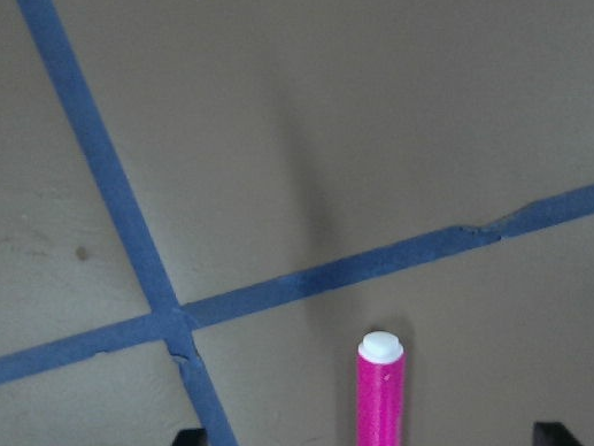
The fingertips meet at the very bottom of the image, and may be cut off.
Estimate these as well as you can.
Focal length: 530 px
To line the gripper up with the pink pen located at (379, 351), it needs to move 0.5 centimeters to the right.
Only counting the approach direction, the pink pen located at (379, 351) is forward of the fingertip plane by 2.0 centimeters.
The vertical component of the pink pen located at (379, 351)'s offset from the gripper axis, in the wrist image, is 2.2 centimeters up.
